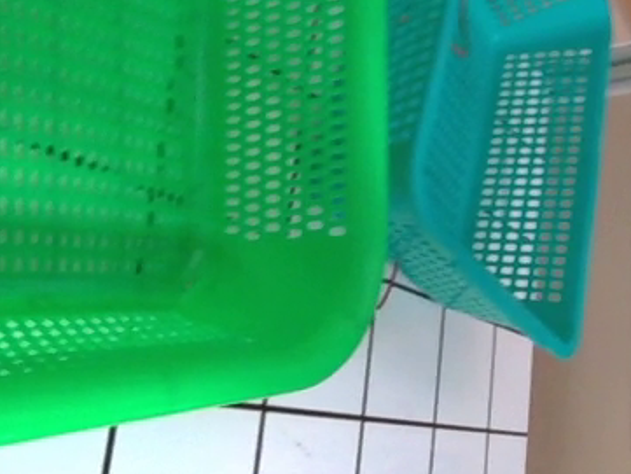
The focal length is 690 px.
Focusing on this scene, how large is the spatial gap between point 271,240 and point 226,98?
81mm

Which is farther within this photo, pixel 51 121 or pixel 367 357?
pixel 367 357

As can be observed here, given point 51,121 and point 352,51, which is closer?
point 51,121

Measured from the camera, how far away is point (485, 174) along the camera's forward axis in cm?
61.6

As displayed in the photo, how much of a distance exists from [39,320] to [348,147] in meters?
0.157

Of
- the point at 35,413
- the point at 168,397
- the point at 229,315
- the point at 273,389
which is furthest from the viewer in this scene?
the point at 229,315

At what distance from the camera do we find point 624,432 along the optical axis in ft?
2.248

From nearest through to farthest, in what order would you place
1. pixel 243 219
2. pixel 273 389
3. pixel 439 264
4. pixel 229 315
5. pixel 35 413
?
1. pixel 35 413
2. pixel 273 389
3. pixel 229 315
4. pixel 243 219
5. pixel 439 264

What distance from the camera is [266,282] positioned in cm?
34.2

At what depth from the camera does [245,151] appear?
14.25 inches

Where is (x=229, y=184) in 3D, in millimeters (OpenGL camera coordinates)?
(-44, 27, -365)

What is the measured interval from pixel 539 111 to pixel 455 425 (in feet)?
0.952

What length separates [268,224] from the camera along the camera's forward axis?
352mm

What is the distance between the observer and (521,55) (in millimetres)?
656

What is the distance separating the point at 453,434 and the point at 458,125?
0.266 meters

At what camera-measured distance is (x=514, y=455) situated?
0.664 meters

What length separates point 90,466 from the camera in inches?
12.32

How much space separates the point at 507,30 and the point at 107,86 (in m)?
0.447

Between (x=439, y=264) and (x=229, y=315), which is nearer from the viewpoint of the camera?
(x=229, y=315)

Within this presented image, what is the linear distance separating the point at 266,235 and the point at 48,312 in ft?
0.359

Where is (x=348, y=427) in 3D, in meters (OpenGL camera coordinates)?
(0.023, -0.129, -0.462)

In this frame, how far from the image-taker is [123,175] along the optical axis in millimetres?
335

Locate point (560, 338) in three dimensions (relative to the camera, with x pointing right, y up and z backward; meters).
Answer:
(0.185, -0.076, -0.508)
